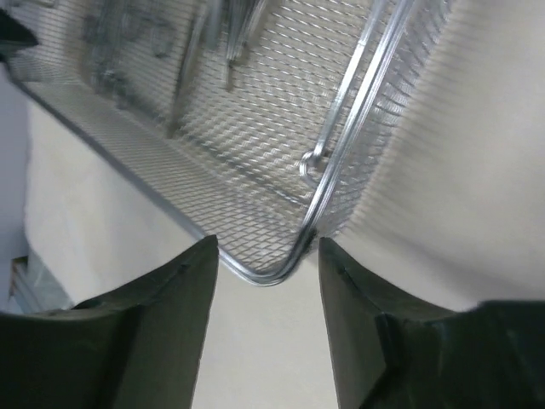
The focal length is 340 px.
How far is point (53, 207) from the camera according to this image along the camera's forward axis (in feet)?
1.470

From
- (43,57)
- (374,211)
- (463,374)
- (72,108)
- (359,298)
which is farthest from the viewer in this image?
(43,57)

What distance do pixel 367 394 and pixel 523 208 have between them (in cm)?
12.7

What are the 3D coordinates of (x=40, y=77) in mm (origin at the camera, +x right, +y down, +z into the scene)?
(-234, -122, 324)

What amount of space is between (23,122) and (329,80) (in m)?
0.471

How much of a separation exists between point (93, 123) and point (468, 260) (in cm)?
28.4

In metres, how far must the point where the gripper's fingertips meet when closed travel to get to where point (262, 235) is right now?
0.056

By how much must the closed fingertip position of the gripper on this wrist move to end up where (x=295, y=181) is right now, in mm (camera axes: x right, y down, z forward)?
(15, -33, 70)

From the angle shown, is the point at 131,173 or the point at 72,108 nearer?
the point at 131,173

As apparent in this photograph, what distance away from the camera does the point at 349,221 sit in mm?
200

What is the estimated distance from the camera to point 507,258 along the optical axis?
0.512 ft

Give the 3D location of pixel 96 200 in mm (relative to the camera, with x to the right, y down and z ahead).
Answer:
(-205, -2, 373)

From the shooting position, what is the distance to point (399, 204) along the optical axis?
0.182 metres

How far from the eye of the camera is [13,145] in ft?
1.533

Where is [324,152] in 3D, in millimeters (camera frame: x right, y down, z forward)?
(27, -30, 201)

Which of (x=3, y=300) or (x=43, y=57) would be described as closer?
(x=43, y=57)

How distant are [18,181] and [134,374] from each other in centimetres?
56.7

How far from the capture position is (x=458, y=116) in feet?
0.529

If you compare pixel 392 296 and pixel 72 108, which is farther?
pixel 72 108

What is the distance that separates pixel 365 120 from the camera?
134mm

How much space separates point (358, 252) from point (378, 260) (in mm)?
12

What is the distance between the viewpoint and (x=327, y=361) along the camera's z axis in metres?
0.220

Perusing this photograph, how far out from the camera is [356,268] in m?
0.102

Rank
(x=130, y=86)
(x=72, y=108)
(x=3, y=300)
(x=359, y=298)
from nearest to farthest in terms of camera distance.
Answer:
(x=359, y=298)
(x=72, y=108)
(x=130, y=86)
(x=3, y=300)

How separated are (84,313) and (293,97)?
0.180 metres

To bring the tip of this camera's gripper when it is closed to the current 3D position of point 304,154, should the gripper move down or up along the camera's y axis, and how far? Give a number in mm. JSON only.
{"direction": "up", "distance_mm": 49}

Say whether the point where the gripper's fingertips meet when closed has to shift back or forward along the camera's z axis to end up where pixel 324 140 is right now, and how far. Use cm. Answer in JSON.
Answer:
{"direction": "forward", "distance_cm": 4.7}
